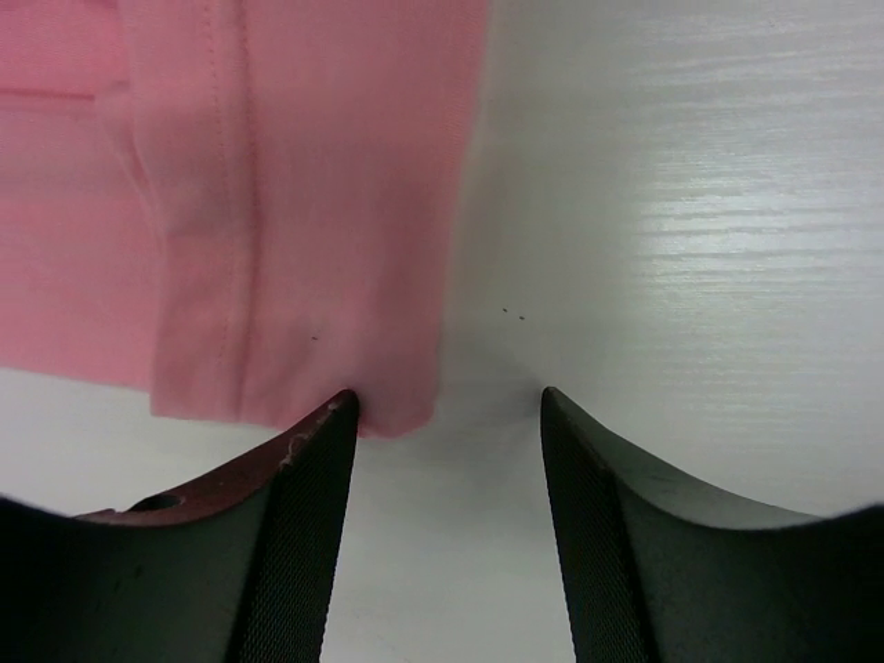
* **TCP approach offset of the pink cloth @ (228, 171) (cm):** 4
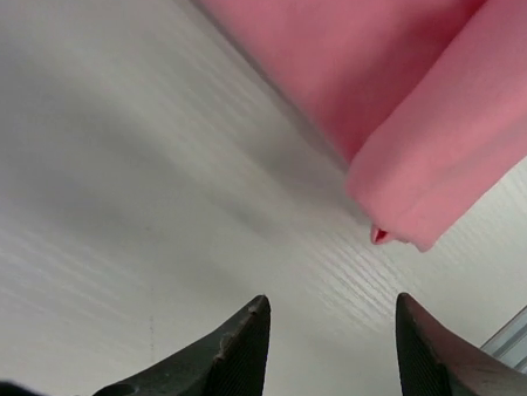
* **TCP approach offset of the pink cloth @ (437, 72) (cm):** 6
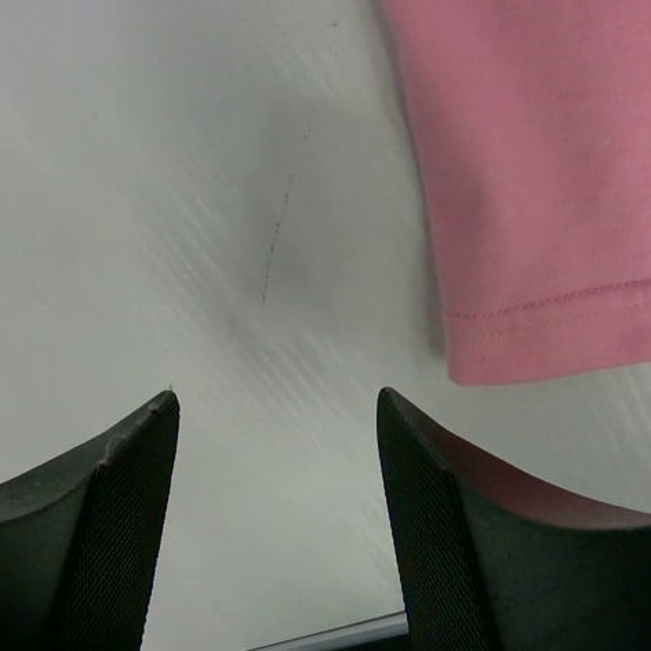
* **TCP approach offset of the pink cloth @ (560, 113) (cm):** 5
